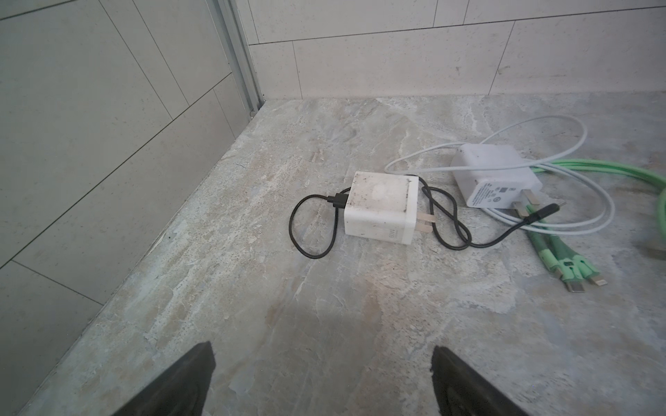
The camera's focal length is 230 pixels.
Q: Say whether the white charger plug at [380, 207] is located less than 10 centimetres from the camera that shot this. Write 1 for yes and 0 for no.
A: 0
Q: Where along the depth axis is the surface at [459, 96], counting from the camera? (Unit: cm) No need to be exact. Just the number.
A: 34
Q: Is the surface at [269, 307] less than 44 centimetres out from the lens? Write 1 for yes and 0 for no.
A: 1
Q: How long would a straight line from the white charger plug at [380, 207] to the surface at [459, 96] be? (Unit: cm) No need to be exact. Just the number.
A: 27
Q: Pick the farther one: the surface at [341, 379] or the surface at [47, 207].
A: surface at [47, 207]
